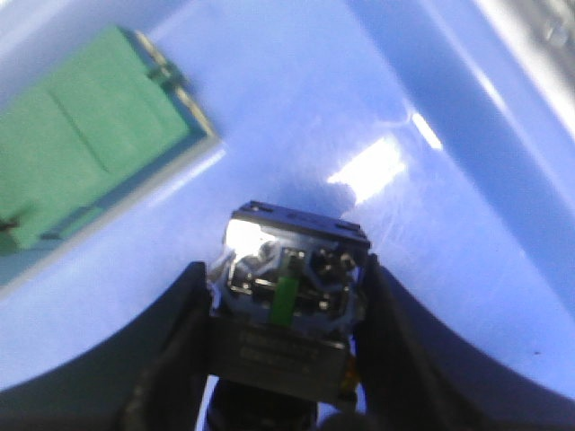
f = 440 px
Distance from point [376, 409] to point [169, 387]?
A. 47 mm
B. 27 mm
A
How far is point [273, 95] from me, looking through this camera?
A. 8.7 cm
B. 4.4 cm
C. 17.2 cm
C
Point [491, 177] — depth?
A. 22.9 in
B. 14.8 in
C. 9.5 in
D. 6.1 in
D
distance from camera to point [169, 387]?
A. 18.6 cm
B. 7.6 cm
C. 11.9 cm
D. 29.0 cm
B
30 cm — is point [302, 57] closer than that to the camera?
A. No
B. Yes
B
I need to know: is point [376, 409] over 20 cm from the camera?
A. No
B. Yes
A
